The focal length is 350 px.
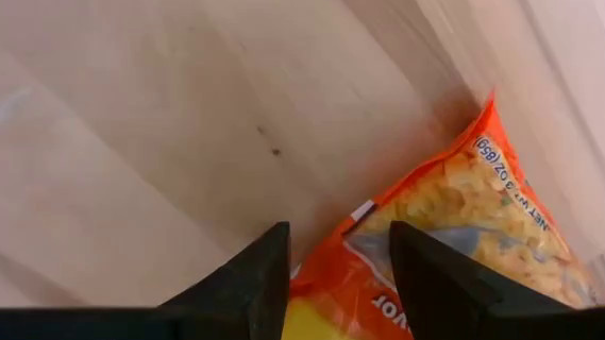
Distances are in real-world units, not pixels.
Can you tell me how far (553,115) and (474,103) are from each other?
0.032 metres

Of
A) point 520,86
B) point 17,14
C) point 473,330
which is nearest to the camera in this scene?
point 473,330

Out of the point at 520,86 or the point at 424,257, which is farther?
the point at 520,86

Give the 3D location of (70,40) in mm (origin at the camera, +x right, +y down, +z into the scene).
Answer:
(-61, -34, 92)

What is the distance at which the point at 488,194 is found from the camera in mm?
96

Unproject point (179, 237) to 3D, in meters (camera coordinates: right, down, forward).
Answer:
(-0.039, 0.021, 0.109)

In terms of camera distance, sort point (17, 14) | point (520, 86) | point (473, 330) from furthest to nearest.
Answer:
1. point (520, 86)
2. point (17, 14)
3. point (473, 330)

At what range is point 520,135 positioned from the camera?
11.7 centimetres

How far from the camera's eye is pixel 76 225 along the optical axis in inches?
4.11

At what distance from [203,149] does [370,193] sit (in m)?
0.055

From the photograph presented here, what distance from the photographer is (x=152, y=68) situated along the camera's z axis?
0.096m

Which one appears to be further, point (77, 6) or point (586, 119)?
point (586, 119)

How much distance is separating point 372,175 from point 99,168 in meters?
0.083

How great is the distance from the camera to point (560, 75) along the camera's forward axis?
11.3 centimetres

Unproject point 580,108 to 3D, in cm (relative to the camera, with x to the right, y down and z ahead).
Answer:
(9.8, -2.2, 11.8)

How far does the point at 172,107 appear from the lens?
0.325 ft

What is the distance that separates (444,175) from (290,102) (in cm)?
5.0

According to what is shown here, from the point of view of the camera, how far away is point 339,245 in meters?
0.101

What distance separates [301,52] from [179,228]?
65 millimetres

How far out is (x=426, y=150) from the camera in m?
0.112

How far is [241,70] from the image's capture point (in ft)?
0.324

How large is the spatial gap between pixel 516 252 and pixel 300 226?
0.064 m

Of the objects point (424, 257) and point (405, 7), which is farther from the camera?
point (405, 7)
